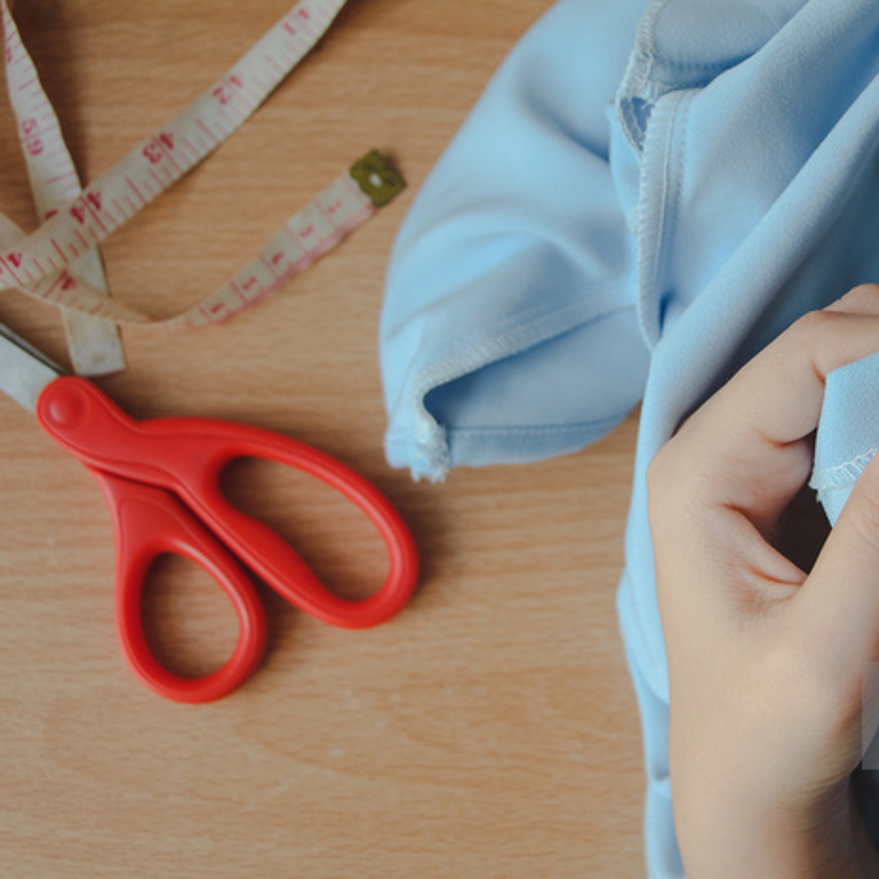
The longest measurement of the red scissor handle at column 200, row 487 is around 12.5 centimeters.
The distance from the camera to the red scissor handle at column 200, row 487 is 39.4 centimeters.
